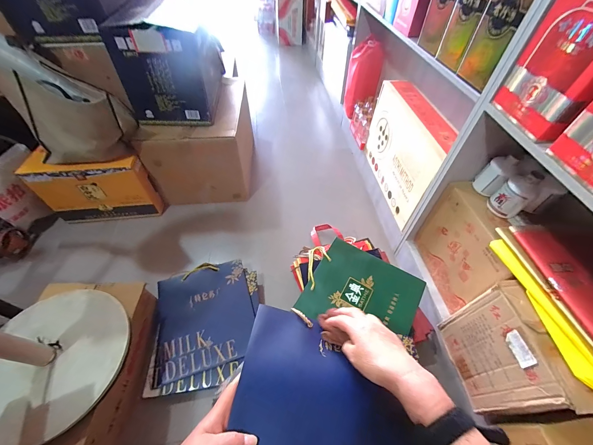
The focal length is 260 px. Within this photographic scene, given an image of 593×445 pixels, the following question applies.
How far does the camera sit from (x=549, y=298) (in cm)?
47.0

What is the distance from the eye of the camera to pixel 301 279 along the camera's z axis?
2.849 feet

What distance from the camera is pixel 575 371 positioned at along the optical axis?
42.0 cm

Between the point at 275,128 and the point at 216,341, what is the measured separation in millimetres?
1242

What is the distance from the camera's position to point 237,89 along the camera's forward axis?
1190mm

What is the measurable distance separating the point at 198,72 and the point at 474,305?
3.427 feet

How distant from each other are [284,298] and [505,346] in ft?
1.951

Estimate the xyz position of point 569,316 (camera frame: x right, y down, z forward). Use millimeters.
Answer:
(468, 161, 439)

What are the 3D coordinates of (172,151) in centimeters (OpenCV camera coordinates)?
(-44.8, -25.7, 92.3)

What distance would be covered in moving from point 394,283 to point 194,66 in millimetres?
954

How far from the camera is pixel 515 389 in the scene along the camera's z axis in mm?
502

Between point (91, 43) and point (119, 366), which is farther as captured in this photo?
point (91, 43)

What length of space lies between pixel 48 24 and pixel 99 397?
3.379ft

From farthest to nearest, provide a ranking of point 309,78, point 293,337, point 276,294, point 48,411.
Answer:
point 309,78 > point 276,294 > point 48,411 > point 293,337

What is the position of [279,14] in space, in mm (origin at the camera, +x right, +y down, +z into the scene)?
(-140, -1763, 2174)

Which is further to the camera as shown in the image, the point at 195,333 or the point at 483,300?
the point at 195,333

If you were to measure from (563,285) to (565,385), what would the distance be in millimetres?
161

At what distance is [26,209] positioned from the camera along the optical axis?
931 millimetres

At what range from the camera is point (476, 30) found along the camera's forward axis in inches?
22.32

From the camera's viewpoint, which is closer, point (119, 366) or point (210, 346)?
point (119, 366)

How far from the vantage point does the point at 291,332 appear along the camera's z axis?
1.384 feet

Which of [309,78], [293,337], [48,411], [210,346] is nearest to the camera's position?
[293,337]

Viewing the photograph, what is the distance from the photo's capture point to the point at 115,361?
0.577 meters
